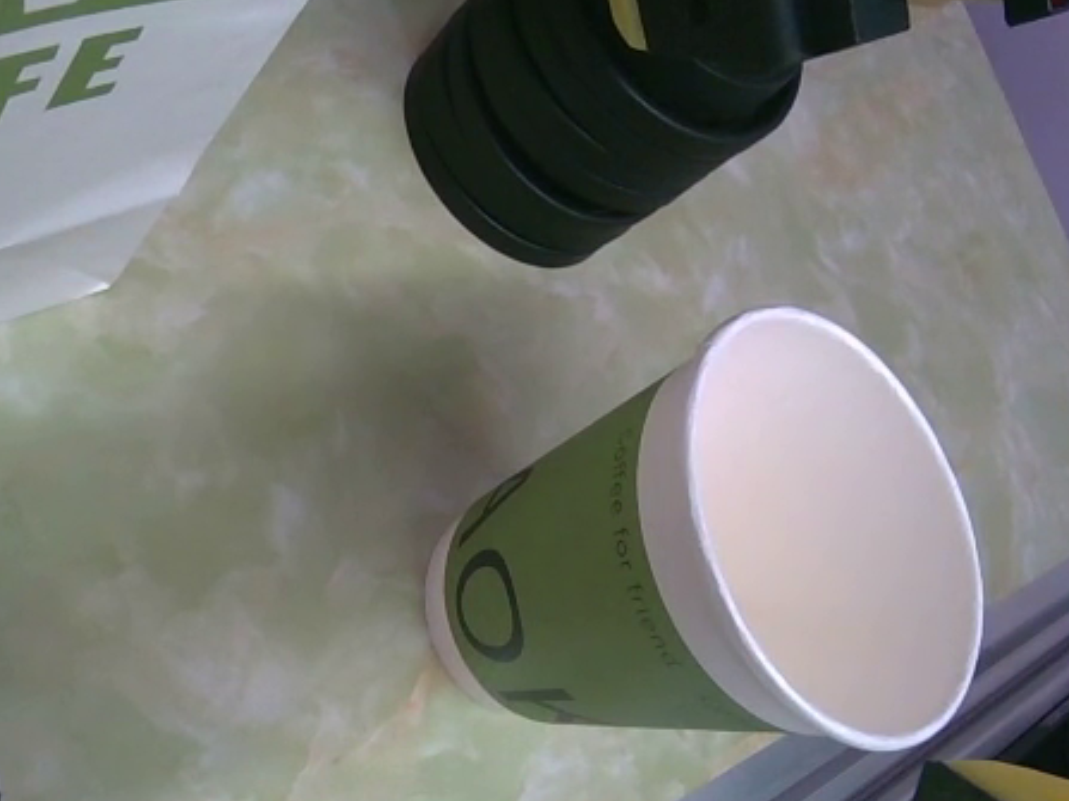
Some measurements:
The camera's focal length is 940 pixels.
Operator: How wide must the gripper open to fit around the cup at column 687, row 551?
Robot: About 11.2 centimeters.
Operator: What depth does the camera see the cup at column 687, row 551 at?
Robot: About 16.0 centimeters.
